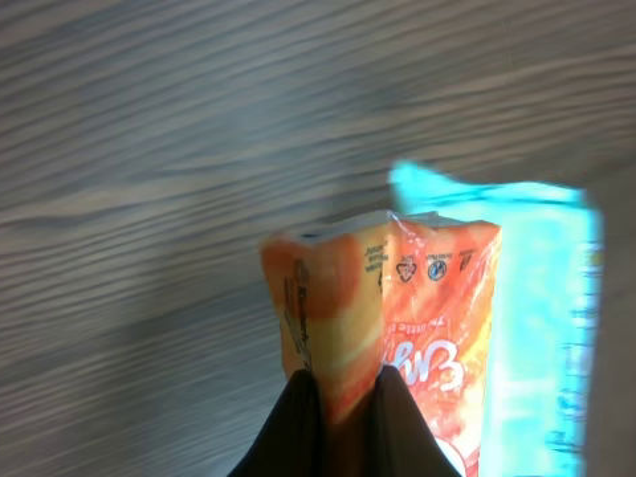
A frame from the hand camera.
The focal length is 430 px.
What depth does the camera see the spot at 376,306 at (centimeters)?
Approximately 8.3 centimeters
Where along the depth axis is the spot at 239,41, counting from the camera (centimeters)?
Approximately 23.1 centimeters
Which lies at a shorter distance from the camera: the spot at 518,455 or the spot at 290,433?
The spot at 290,433
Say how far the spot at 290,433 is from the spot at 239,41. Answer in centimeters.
Approximately 21.6 centimeters
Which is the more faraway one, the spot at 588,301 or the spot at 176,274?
The spot at 588,301
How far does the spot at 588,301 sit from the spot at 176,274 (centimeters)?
Approximately 26.8 centimeters
